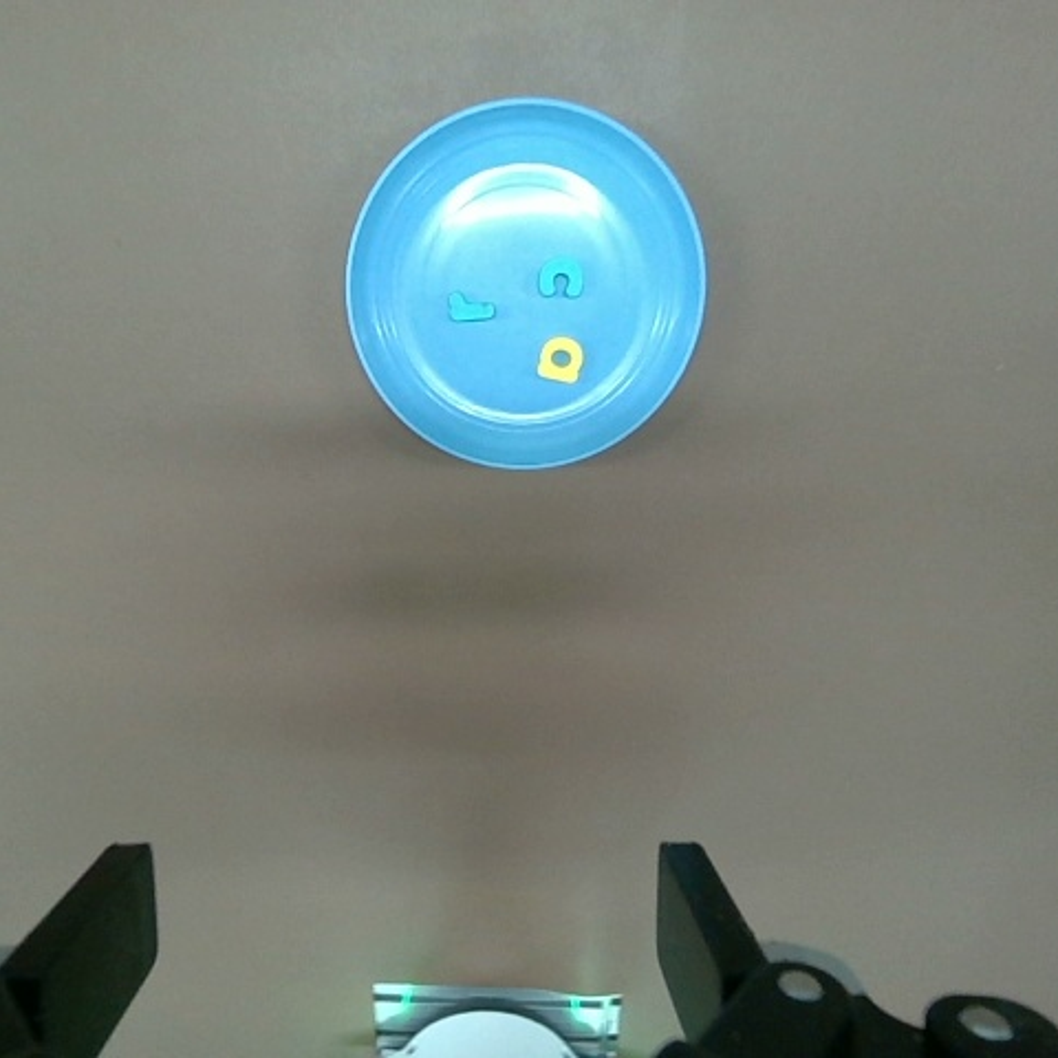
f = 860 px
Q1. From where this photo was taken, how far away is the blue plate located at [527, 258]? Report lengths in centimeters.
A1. Depth: 48.3 cm.

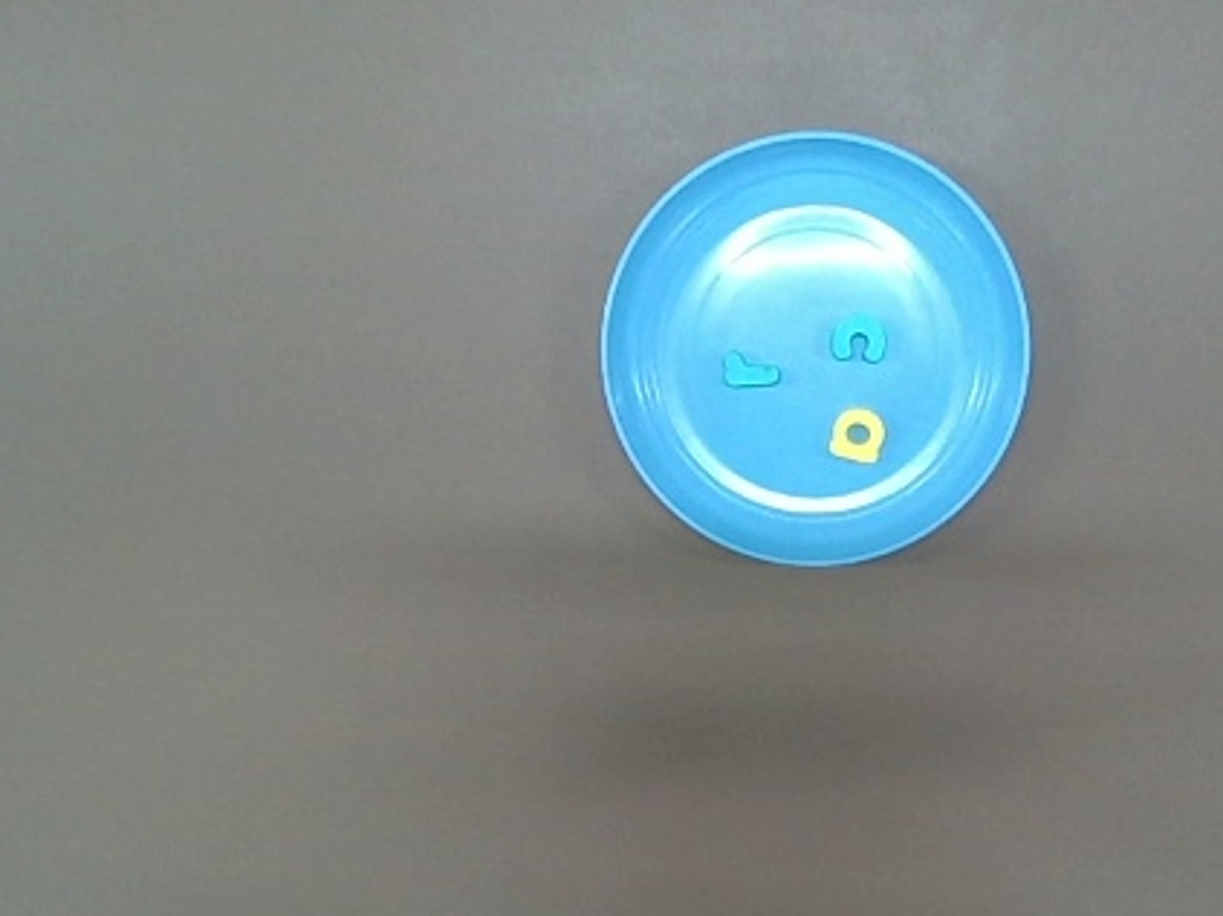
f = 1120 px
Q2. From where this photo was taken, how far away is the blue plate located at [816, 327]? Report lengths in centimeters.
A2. Depth: 53.4 cm.

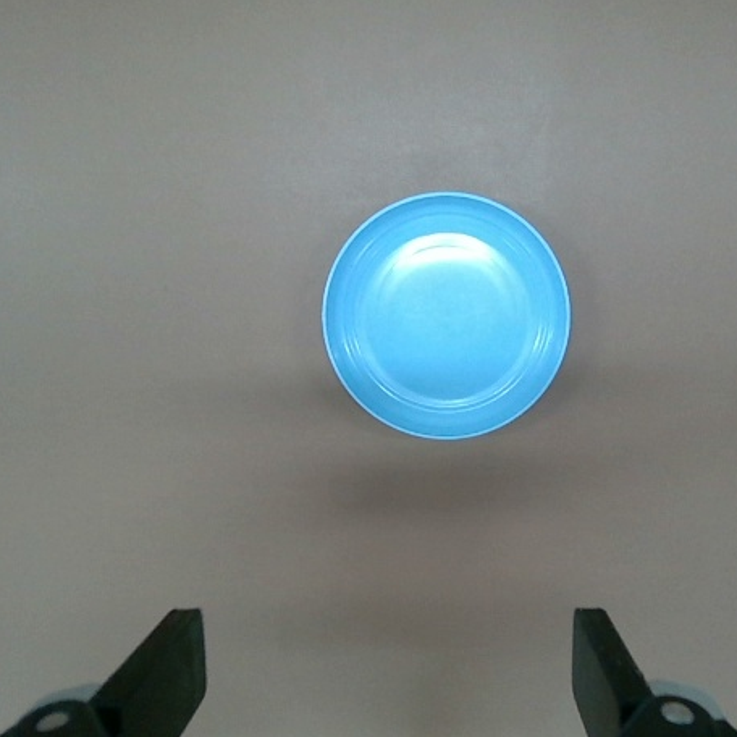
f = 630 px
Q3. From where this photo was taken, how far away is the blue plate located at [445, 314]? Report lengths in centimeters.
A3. Depth: 51.9 cm.

